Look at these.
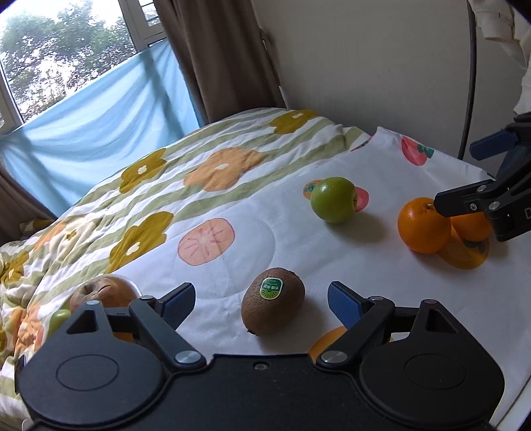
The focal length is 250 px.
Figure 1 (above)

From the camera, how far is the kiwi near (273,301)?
19.6 centimeters.
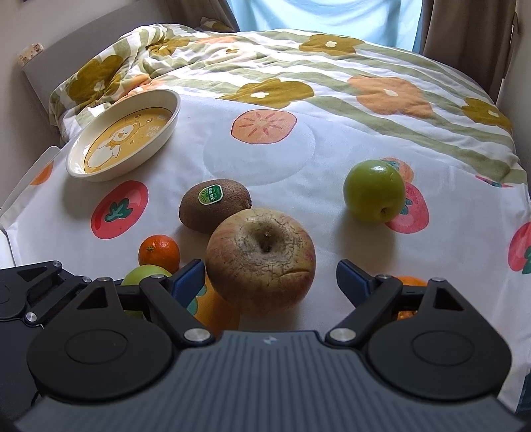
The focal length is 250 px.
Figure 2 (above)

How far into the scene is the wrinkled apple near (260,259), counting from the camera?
Depth: 12.3 centimeters.
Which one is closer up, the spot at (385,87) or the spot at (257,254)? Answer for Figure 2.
The spot at (257,254) is closer to the camera.
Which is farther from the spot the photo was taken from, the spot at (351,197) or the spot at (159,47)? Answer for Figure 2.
The spot at (159,47) is farther.
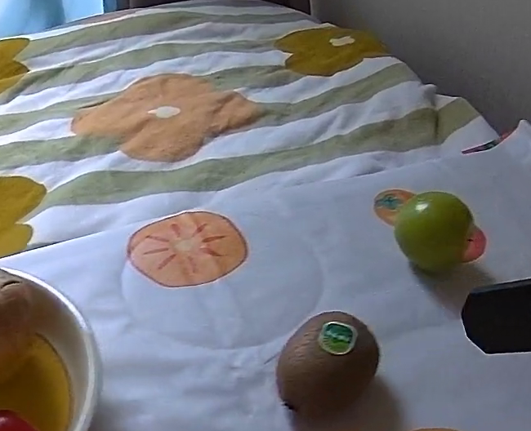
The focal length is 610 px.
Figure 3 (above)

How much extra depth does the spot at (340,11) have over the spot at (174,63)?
I'd say 39.9 centimeters.
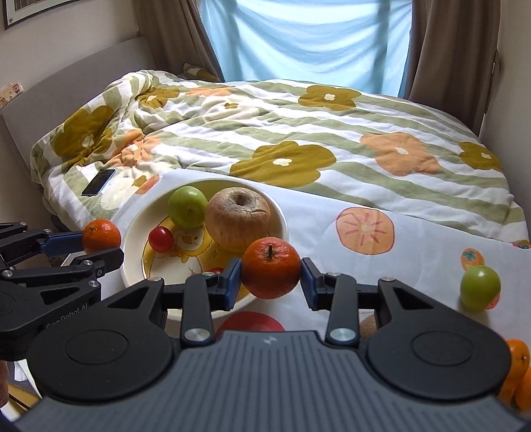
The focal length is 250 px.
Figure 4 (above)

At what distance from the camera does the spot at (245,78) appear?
150.7 centimeters, roughly.
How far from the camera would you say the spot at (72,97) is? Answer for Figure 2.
76.1 centimeters.
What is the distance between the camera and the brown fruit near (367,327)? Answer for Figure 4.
Estimated at 18.5 centimeters.
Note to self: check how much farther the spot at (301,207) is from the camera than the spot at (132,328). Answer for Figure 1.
About 23.3 centimeters further away.
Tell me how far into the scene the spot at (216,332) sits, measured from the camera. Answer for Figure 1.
Roughly 22.3 centimeters.
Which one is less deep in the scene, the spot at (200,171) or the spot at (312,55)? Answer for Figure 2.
The spot at (200,171), it seems.
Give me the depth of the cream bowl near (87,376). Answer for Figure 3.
It's 28.7 centimeters away.
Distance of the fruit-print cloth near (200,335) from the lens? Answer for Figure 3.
Depth: 35.7 centimeters.
